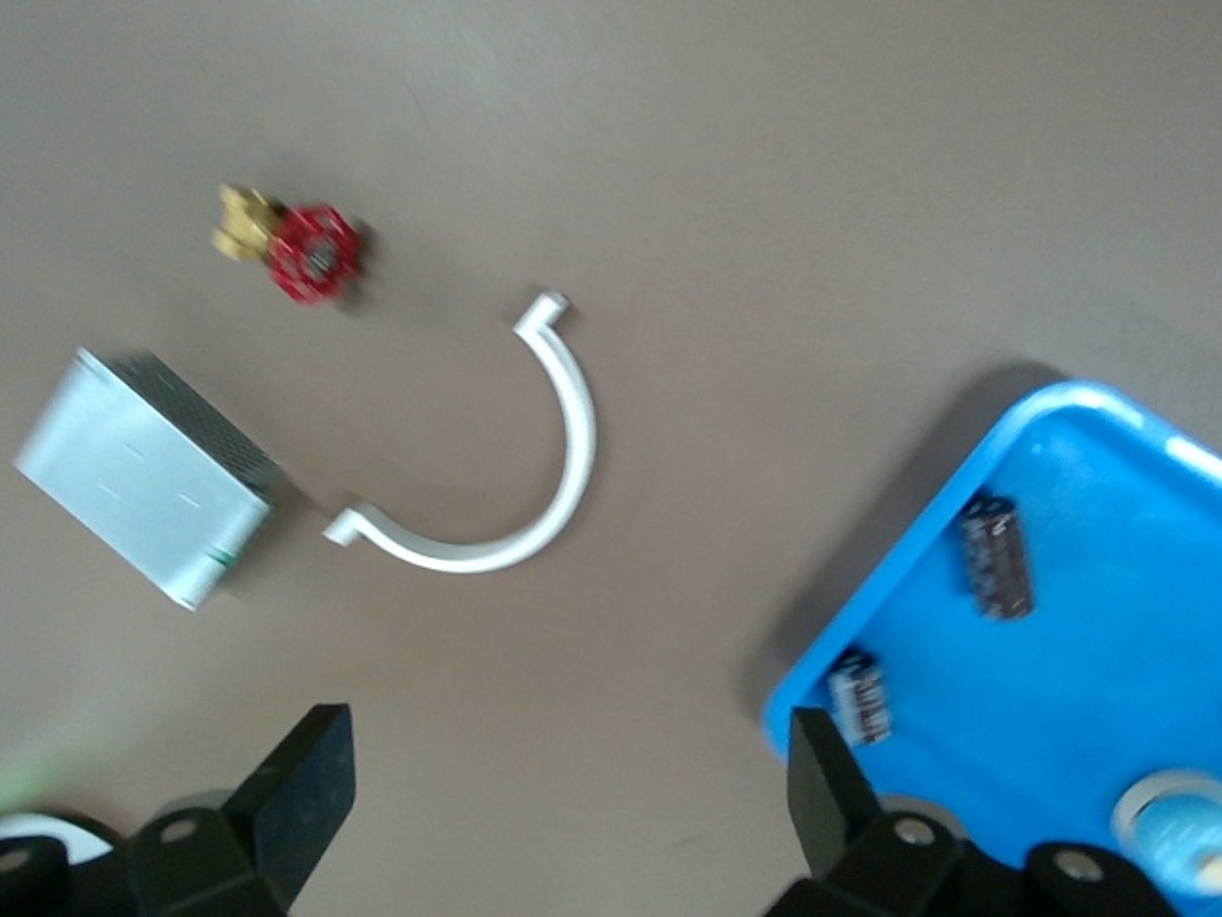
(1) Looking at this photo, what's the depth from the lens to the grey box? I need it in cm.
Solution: About 42.9 centimeters.
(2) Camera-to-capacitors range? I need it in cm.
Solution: About 41.2 centimeters.
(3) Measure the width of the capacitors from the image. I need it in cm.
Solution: About 3.0 centimeters.
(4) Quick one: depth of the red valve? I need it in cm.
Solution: About 37.7 centimeters.
